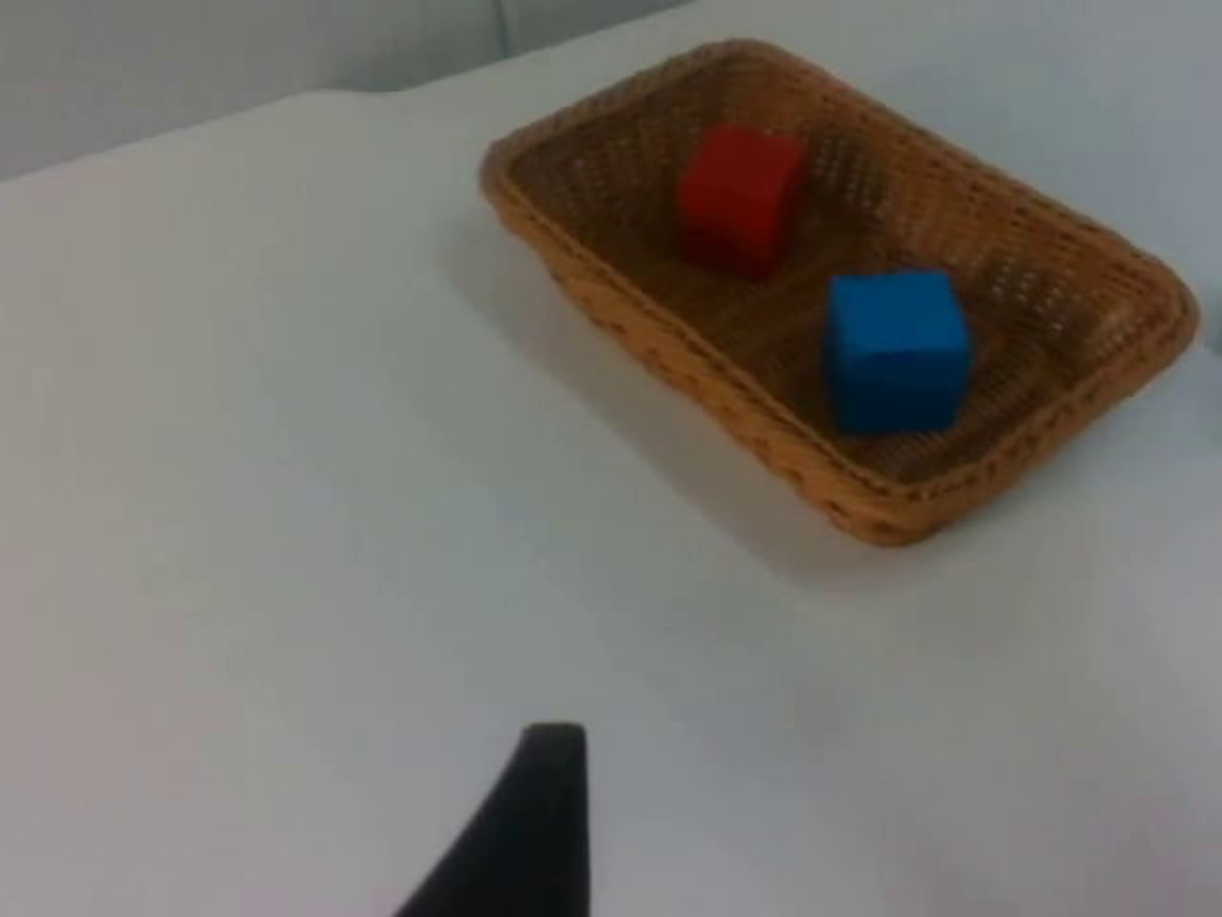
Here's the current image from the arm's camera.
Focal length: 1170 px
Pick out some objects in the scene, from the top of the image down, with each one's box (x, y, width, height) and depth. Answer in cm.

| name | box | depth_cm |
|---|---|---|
| brown wicker basket | [481, 40, 718, 504] | 53.6 |
| red cube | [678, 124, 128, 155] | 55.1 |
| blue cube | [823, 271, 147, 165] | 48.4 |

